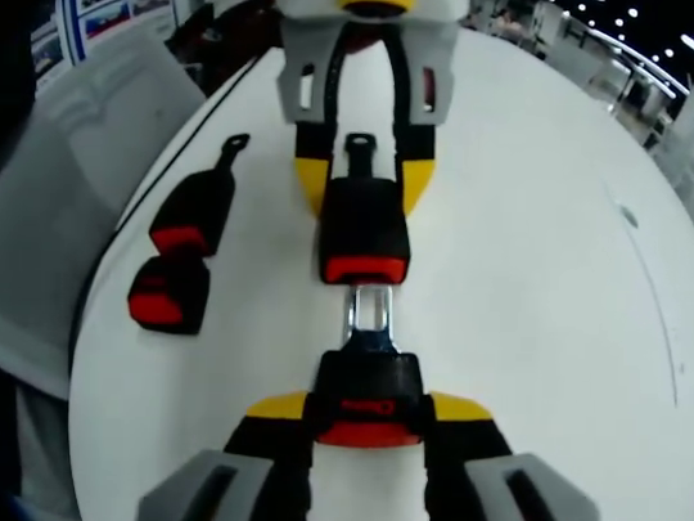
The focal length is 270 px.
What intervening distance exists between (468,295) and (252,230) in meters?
0.15

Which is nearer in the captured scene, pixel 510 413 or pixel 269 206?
pixel 510 413

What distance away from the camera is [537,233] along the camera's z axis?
190 mm

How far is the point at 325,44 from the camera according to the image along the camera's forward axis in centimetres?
10.8

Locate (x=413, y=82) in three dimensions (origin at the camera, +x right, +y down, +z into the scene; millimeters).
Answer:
(34, -96, 120)

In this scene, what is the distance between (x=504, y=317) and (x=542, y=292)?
4.5cm

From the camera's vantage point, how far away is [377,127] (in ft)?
0.86

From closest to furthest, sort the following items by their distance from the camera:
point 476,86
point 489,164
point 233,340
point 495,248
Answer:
point 233,340
point 495,248
point 489,164
point 476,86

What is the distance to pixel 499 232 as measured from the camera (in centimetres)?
18.9

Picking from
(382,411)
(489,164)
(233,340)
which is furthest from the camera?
(489,164)

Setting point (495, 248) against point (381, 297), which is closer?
point (381, 297)

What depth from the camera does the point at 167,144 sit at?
0.28 meters

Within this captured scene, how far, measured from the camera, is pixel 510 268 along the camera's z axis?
17.2 centimetres

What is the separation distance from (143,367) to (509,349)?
23.8 centimetres

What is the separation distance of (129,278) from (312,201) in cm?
16.2

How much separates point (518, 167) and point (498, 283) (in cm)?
15.9

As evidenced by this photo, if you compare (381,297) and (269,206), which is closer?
(381,297)

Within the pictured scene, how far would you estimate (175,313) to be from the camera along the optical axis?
0.13m

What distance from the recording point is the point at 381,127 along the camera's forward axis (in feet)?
0.86

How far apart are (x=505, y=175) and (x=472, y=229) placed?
0.10 meters

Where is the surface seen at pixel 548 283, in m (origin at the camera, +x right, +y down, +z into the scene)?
(0.151, 0.015, 0.165)

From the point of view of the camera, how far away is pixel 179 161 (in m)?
0.24

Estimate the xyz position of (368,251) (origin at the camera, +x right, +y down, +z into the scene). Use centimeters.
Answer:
(1.1, -0.5, 14.2)
